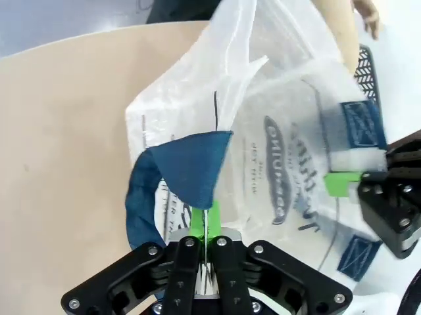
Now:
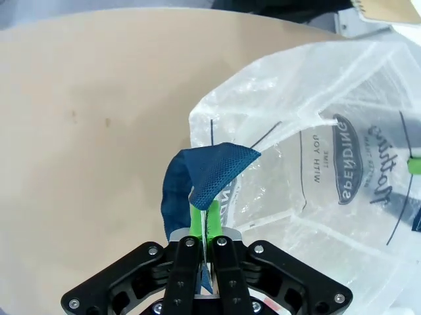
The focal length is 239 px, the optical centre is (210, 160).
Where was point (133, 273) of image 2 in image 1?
on the gripper
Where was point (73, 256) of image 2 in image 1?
[30, 294]
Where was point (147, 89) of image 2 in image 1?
[56, 126]
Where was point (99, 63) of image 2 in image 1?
[10, 108]
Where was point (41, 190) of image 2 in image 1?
out of view
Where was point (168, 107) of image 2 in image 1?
[78, 141]
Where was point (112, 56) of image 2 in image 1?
[21, 99]
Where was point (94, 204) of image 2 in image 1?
[33, 245]
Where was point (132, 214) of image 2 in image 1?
[68, 251]
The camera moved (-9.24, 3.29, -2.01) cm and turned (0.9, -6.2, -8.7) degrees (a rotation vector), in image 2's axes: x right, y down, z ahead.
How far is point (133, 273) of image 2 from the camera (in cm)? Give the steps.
In image 1: it moves with the camera, so can't triangulate
Depth ≈ 9.0 cm
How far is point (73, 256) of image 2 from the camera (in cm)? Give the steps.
In image 1: (30, 294)
Lens distortion: too large to triangulate
Depth ≈ 35.1 cm
